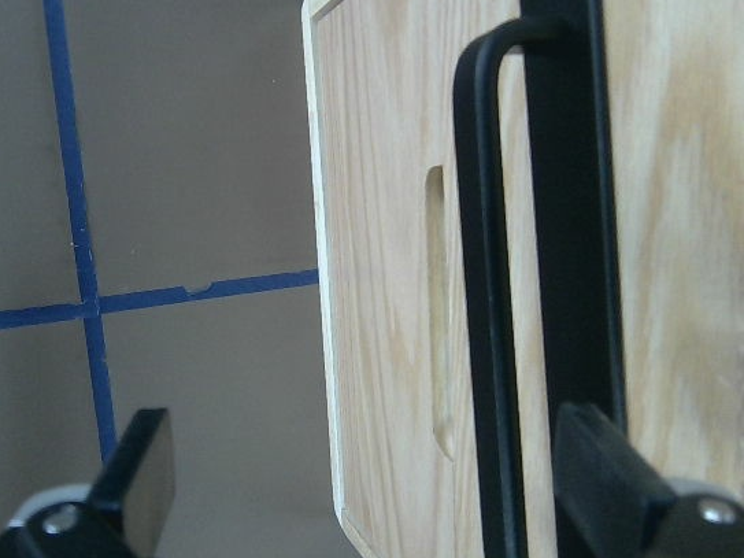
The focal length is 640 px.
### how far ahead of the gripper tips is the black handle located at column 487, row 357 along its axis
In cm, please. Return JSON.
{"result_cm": 1.6}

